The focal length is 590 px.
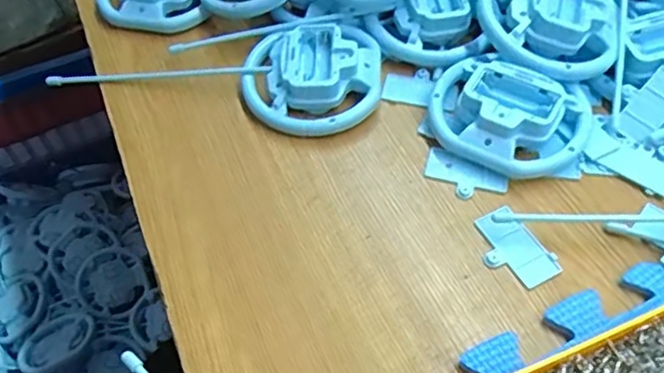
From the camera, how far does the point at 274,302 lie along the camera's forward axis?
336 mm

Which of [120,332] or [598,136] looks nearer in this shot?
[598,136]

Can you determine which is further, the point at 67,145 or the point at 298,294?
the point at 67,145

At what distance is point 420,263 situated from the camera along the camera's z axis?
0.352 metres

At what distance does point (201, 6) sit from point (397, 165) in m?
0.222

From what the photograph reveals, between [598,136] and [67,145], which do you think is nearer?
[598,136]

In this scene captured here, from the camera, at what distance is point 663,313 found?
28.9 cm

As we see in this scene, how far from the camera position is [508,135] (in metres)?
0.382

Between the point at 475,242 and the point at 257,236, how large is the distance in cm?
13.5

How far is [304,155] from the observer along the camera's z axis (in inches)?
15.85

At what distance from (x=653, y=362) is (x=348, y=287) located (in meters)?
0.156

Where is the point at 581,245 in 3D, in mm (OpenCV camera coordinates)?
(150, 36, 358)

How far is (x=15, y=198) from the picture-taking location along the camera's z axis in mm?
1034

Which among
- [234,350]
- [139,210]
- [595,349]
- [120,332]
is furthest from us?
[120,332]

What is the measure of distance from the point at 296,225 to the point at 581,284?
0.562 ft

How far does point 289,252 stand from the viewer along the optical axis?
0.357 m

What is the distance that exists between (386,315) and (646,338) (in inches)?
5.05

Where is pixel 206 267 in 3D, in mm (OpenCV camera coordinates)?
(-76, 49, 351)

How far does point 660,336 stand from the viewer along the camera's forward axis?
0.284m

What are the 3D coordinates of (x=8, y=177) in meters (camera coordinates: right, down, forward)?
(-0.602, -0.016, 1.068)

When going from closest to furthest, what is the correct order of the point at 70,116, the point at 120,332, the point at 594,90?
1. the point at 594,90
2. the point at 120,332
3. the point at 70,116

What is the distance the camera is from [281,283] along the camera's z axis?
344mm

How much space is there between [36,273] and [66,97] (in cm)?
30.3
